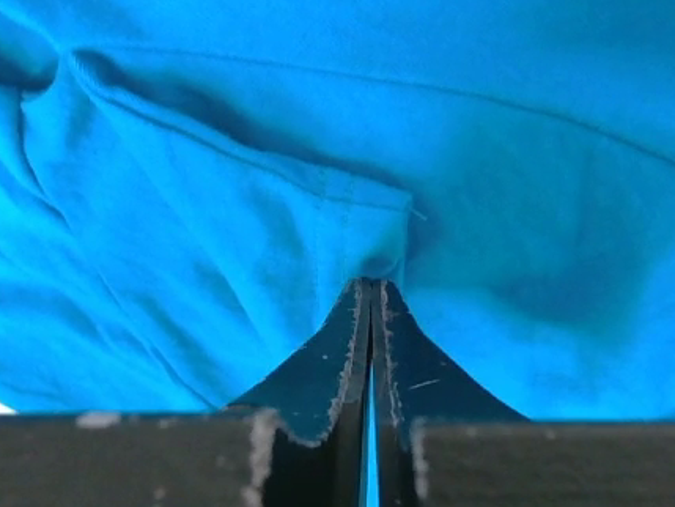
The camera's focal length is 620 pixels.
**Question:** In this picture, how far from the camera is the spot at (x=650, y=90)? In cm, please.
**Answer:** 12.6

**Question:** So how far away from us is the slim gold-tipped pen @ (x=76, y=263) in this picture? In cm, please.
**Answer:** No slim gold-tipped pen in this image.

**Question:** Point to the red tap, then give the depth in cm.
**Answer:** No red tap visible.

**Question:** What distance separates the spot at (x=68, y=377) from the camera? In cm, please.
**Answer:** 20.7

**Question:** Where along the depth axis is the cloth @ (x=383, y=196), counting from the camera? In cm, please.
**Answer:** 14.6

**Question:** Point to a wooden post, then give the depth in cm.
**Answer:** No wooden post visible.

